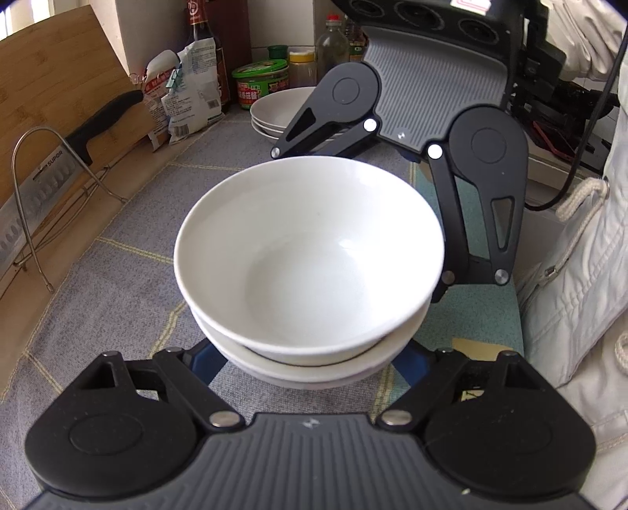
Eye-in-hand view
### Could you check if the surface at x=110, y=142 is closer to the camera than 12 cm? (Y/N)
N

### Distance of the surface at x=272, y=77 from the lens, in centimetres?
42.3 cm

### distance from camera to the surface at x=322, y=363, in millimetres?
85 mm

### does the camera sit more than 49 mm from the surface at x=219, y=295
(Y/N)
Y

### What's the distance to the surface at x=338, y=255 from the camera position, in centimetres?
15.1 cm

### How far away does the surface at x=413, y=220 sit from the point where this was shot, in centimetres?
11.9 cm

